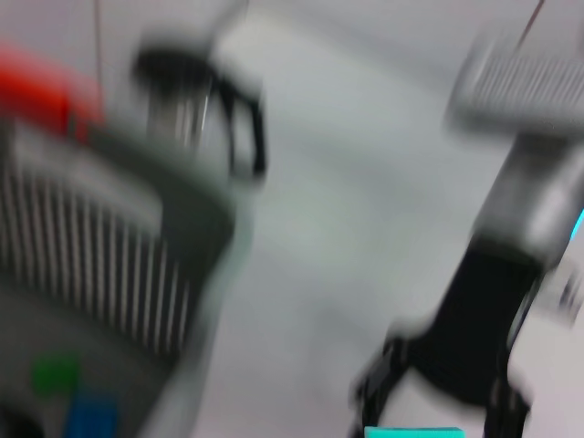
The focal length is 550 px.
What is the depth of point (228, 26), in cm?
78.9
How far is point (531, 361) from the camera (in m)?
0.53
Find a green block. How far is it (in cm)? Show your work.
Location: (56, 373)
Edges: (32, 375), (78, 375)
Apparent span = 78 − 32 = 46 px
True span ≈ 3.3 cm
Distance = focal length × true span ÷ apparent span = 550 × 3.3 ÷ 46 = 39.5 cm
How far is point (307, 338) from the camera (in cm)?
49.7
